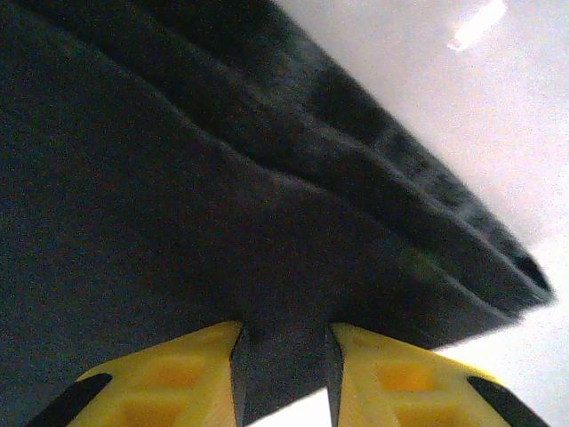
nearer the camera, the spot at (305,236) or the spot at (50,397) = the spot at (305,236)
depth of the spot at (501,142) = 61 mm
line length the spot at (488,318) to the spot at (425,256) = 30 mm
